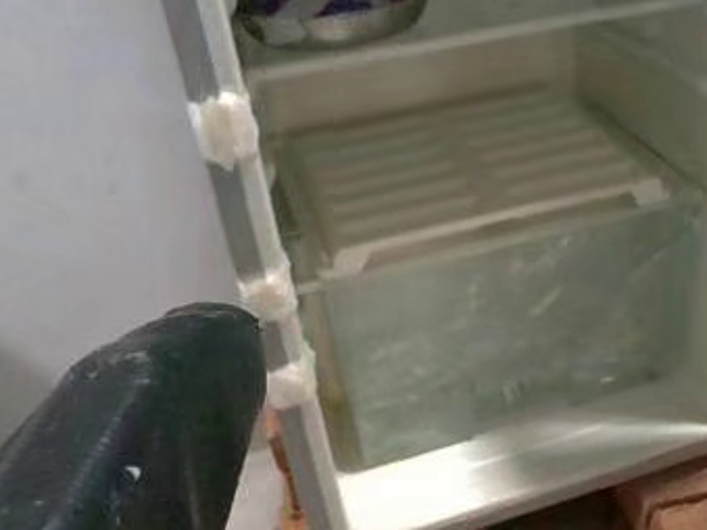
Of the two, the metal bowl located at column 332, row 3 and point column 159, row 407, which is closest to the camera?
Point column 159, row 407
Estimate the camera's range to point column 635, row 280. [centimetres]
77.6 centimeters
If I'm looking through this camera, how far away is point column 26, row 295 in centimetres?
104.1 centimeters
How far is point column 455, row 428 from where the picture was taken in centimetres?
81.0 centimeters
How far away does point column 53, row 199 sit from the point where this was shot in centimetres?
99.3 centimeters
